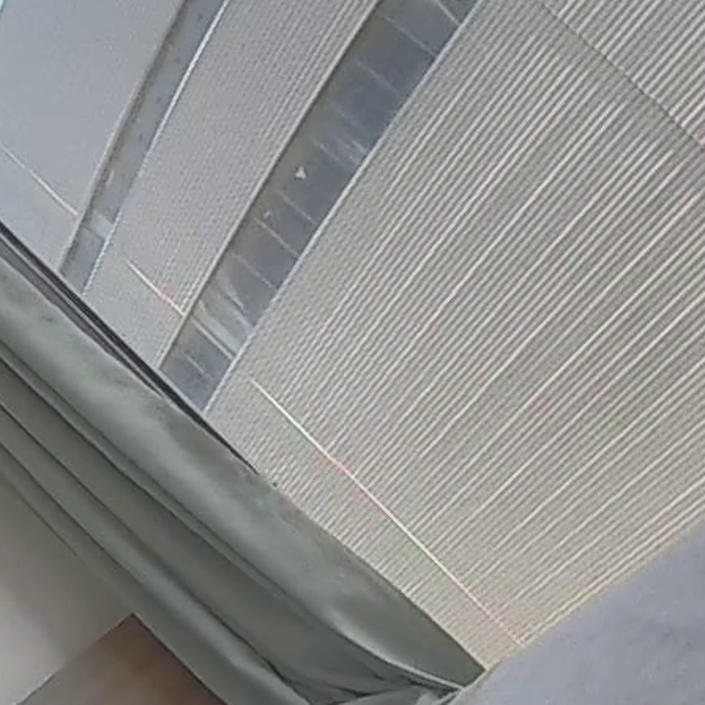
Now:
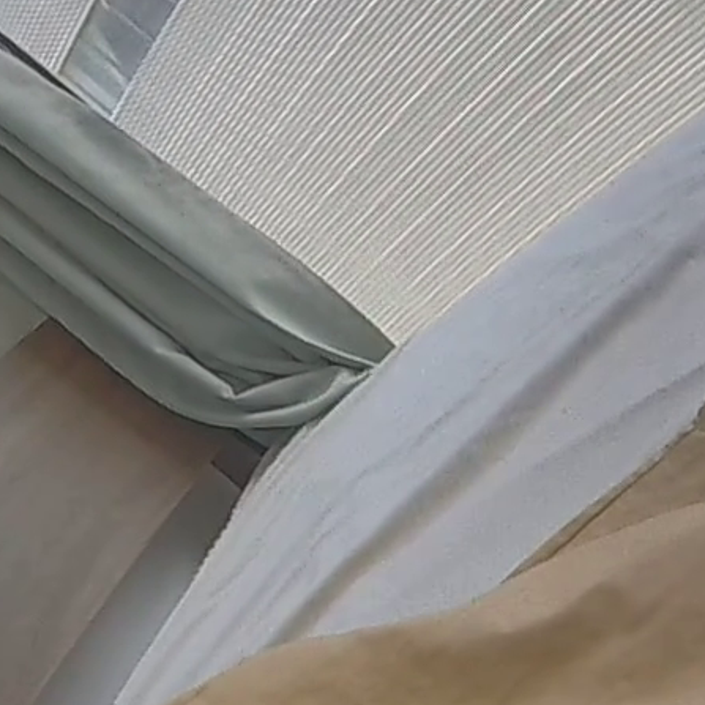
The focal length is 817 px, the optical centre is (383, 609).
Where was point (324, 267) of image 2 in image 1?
[409, 566]
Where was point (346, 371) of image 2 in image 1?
[428, 693]
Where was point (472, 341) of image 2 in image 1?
[553, 704]
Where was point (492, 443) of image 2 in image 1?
out of view
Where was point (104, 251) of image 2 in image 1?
[190, 558]
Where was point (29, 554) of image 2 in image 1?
out of view
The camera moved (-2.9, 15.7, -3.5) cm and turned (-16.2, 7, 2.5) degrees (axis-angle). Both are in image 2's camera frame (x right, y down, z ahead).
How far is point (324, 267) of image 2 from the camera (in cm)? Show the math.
In image 1: (409, 566)
Lens distortion: too large to triangulate
Depth ≈ 131.1 cm
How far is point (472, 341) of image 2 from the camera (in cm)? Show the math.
In image 1: (553, 704)
Lens distortion: too large to triangulate
Depth ≈ 89.9 cm
